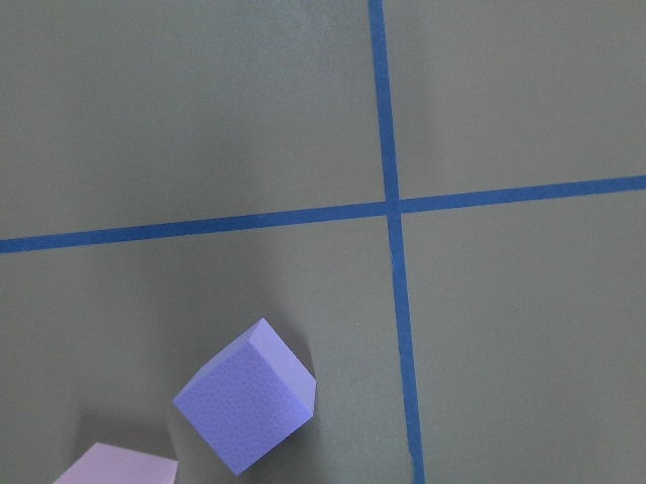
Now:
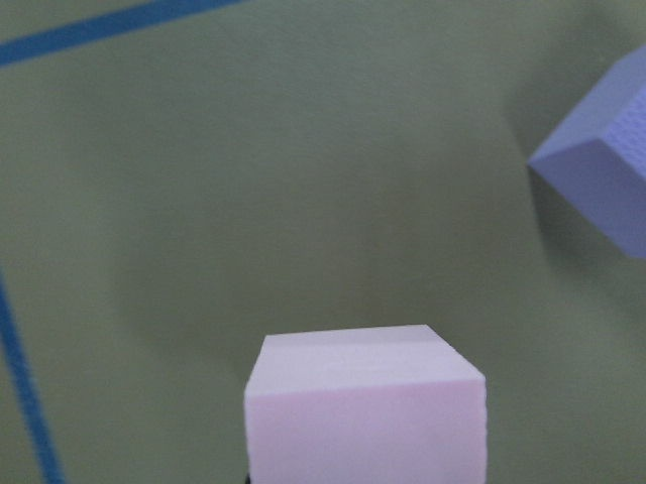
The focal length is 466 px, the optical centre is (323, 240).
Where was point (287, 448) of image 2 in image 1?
out of view
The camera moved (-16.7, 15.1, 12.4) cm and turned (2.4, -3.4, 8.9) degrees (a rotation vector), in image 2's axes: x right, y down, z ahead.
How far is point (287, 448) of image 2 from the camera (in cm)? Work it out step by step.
Match in image 1: out of view, so can't triangulate
Depth by eye ≈ 11.7 cm
